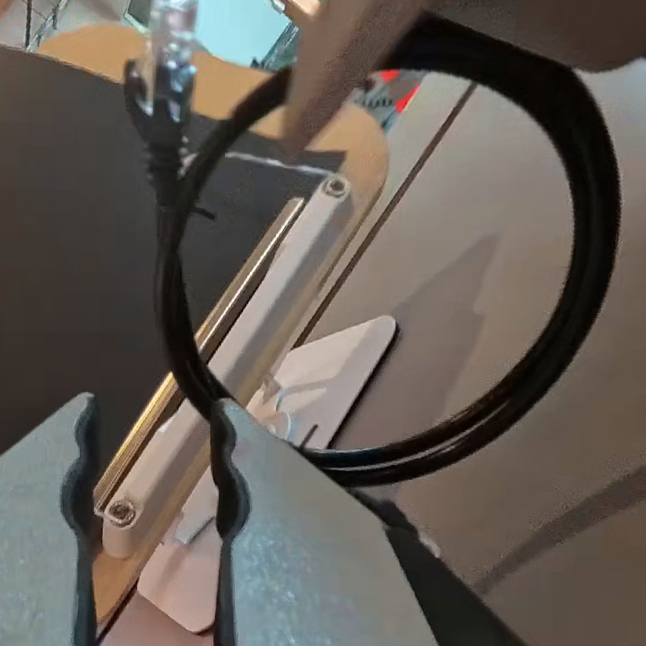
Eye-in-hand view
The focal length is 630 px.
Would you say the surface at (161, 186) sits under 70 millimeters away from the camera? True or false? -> False.
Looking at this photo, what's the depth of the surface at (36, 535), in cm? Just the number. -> 8.0
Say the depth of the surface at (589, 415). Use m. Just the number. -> 0.239
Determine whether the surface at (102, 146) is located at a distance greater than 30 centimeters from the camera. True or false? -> True.
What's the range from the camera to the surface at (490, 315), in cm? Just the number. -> 33.7
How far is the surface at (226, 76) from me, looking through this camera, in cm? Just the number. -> 40.1
